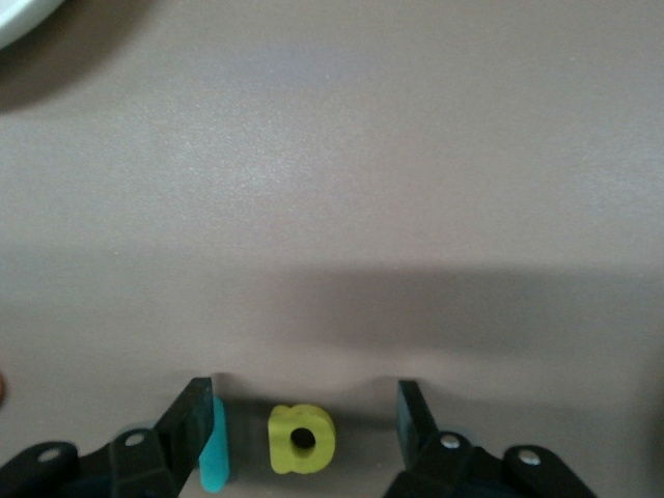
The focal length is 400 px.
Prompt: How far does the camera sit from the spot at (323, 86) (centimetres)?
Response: 15.1 centimetres

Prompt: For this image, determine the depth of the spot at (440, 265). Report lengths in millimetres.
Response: 152 millimetres

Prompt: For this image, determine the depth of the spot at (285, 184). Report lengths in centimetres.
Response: 15.3 centimetres

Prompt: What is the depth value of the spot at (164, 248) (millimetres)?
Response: 157 millimetres

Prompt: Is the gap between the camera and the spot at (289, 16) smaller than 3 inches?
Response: no

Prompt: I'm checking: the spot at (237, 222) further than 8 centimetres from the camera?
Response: yes

